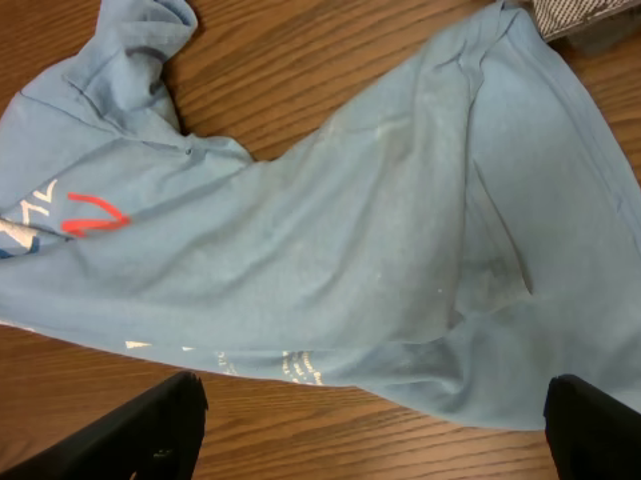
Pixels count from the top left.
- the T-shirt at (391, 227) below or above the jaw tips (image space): Above
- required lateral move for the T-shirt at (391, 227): Right
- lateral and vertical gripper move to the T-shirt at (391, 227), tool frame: 1.1 cm to the right and 4.4 cm down
